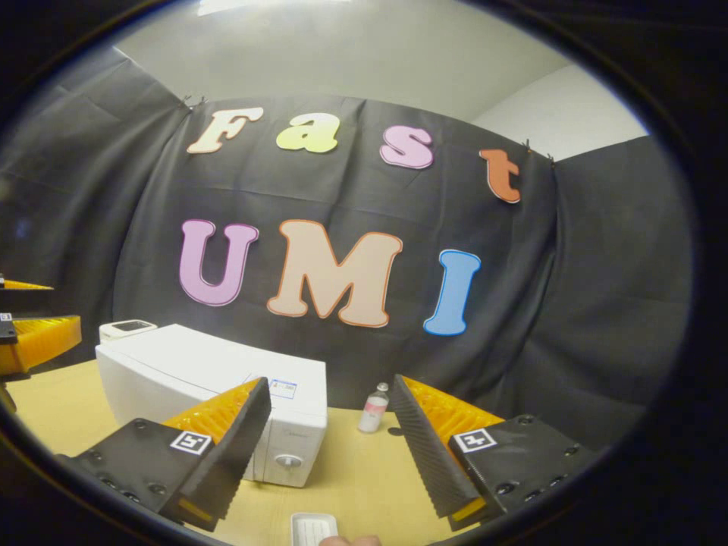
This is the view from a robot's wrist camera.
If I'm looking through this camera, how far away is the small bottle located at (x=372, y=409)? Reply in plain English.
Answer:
From the lens, the small bottle located at (x=372, y=409) is about 59 centimeters away.
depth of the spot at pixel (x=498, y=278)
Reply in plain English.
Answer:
The estimated depth of the spot at pixel (x=498, y=278) from the camera is 79 centimeters.
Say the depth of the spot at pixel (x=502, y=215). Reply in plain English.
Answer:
Judging by eye, the spot at pixel (x=502, y=215) is 81 centimeters from the camera.
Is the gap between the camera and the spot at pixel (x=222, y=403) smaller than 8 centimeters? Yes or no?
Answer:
no
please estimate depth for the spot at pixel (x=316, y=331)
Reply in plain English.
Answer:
Seen from the camera, the spot at pixel (x=316, y=331) lies at a depth of 72 centimeters.
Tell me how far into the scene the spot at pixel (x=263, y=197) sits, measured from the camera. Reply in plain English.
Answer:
The distance between the lens and the spot at pixel (x=263, y=197) is 74 centimeters.
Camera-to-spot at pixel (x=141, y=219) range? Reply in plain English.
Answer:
Measured from the camera, the spot at pixel (x=141, y=219) is 66 centimeters away.
